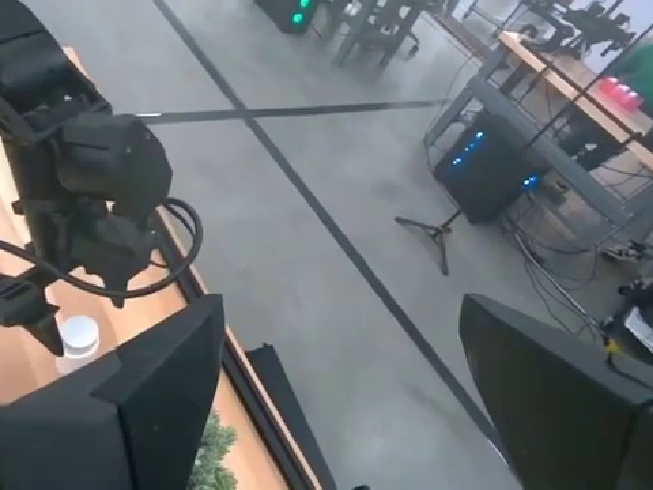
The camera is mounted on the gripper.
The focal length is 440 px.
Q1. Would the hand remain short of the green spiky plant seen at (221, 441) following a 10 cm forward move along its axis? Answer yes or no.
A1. Yes.

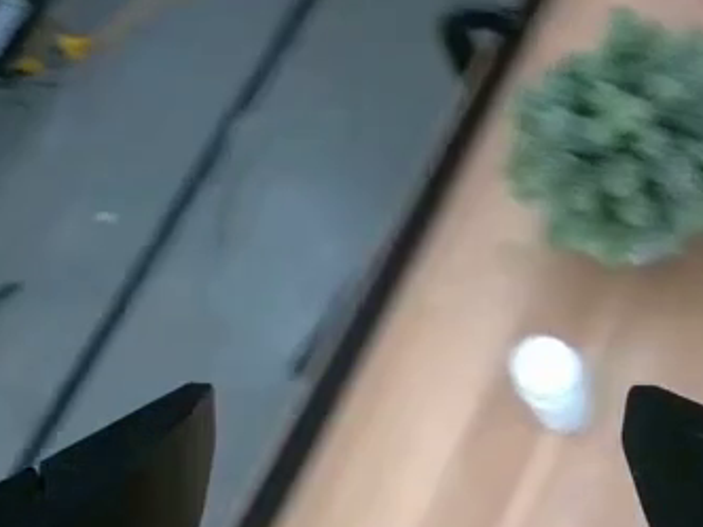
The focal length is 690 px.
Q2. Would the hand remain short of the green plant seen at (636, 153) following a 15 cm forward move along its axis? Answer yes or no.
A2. Yes.

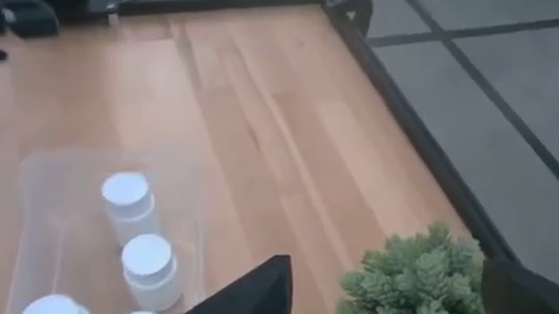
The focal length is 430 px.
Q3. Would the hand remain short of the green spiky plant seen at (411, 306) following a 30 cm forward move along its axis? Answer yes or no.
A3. No.

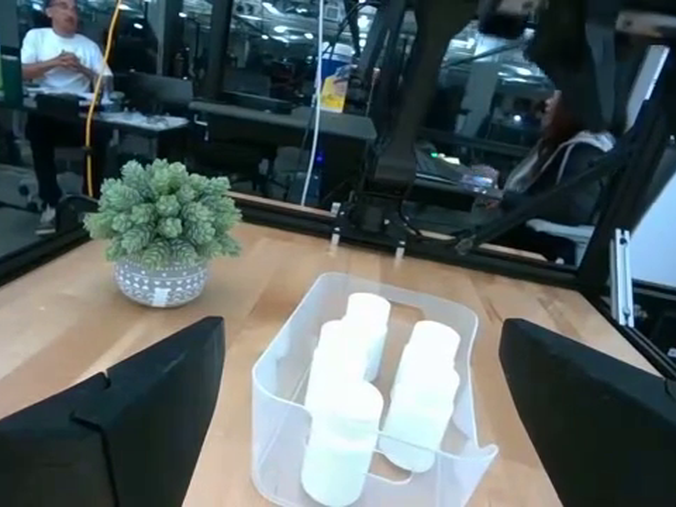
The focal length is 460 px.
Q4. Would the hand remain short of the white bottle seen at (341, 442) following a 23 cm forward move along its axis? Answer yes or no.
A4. No.

